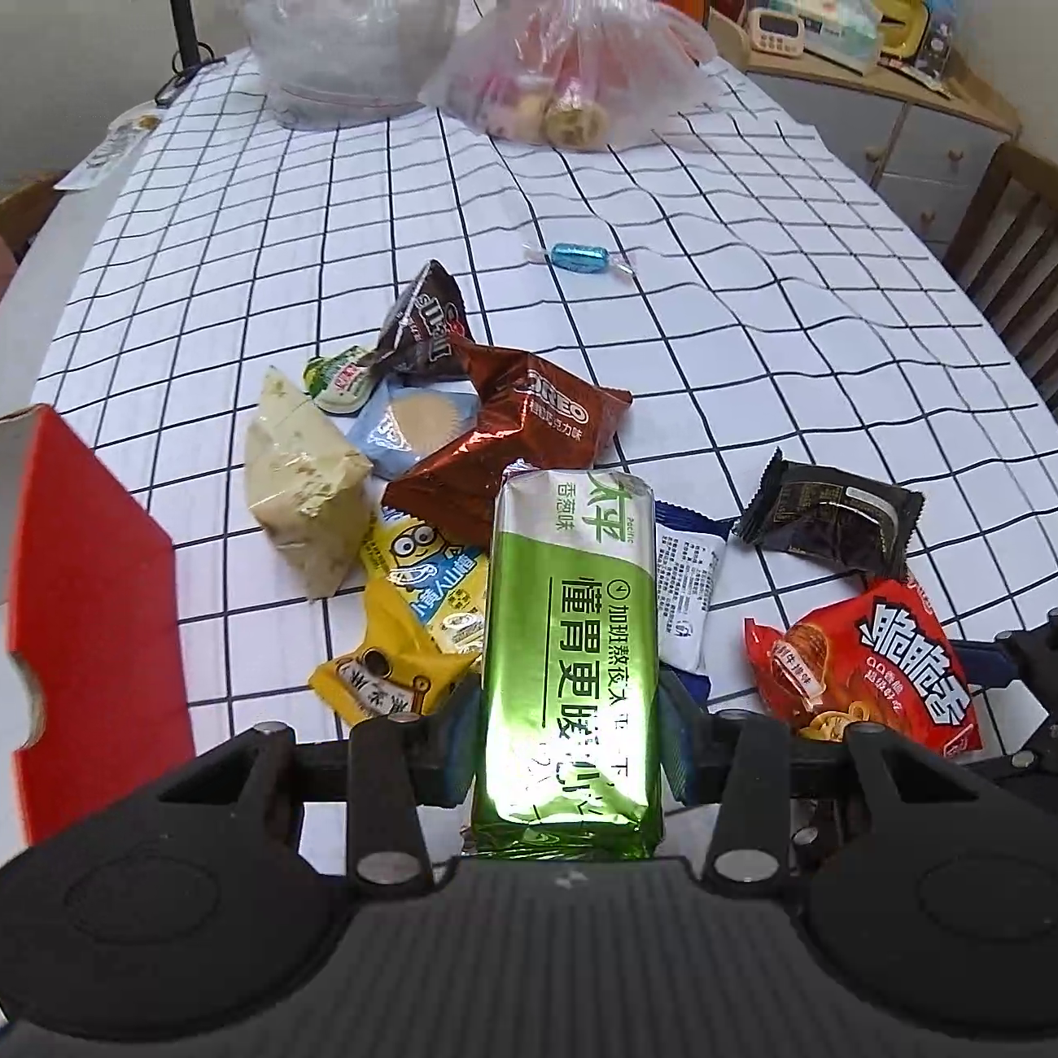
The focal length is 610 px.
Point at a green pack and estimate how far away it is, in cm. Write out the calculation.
Location: (568, 651)
Edge pixels: (486, 664), (657, 665)
Size in the image = sqrt((657 - 486)^2 + (665 - 664)^2) = 171 px
True size ≈ 4.0 cm
Depth = focal length * true size / size in the image = 610 * 4.0 / 171 = 14.3 cm
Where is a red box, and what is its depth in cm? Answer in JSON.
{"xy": [79, 588], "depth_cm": 15.5}
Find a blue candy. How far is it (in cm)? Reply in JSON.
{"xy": [579, 257], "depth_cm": 33.6}
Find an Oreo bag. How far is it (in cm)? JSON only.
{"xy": [518, 439], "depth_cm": 21.8}
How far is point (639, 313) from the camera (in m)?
0.330
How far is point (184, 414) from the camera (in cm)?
28.0
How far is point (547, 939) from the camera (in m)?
0.050
